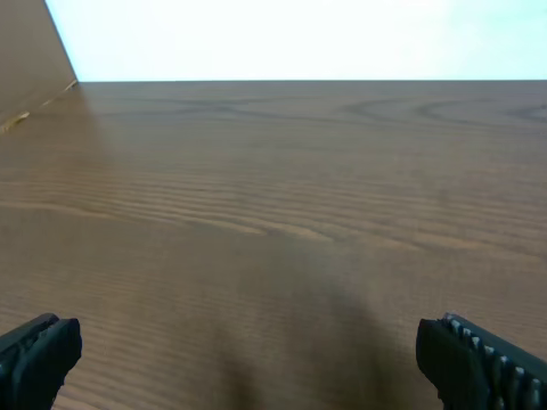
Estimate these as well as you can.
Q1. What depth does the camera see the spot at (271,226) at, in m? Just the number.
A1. 0.347

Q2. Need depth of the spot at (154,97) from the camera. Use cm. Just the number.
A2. 60.2

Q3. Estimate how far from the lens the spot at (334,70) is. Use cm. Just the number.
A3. 58.5

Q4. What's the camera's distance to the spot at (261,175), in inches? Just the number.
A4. 16.2

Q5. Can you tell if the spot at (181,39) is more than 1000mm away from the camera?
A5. No

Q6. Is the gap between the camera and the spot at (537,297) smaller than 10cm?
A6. No

